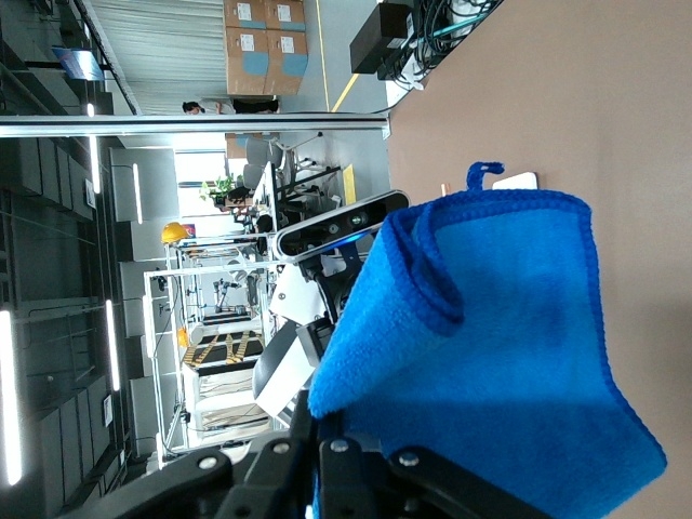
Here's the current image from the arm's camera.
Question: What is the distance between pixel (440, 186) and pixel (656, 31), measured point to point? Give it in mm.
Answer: 534

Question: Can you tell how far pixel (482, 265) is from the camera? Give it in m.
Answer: 0.172

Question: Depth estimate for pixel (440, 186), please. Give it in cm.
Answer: 99.7

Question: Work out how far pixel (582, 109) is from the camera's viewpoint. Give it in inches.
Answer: 23.6

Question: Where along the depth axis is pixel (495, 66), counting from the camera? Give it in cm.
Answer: 76.9

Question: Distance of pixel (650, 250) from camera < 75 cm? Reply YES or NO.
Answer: YES

